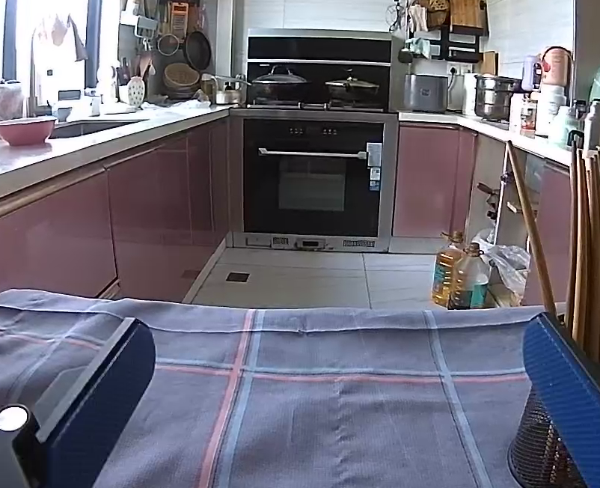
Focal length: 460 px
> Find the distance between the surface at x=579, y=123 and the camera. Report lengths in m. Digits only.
1.28
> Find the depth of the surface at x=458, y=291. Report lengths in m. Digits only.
1.83
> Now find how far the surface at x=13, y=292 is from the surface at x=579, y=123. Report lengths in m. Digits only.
1.57
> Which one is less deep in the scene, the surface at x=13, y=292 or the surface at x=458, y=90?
surface at x=13, y=292
